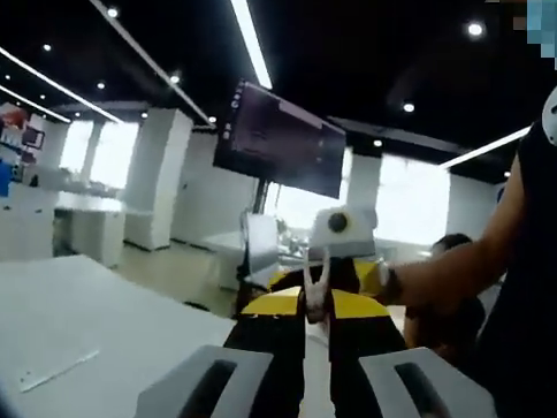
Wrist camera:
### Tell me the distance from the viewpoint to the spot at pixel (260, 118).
~862 mm

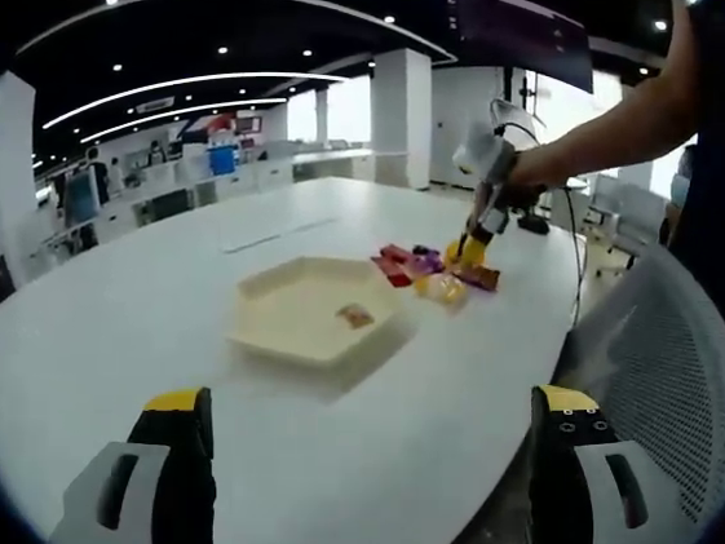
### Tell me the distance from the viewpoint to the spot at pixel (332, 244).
~546 mm

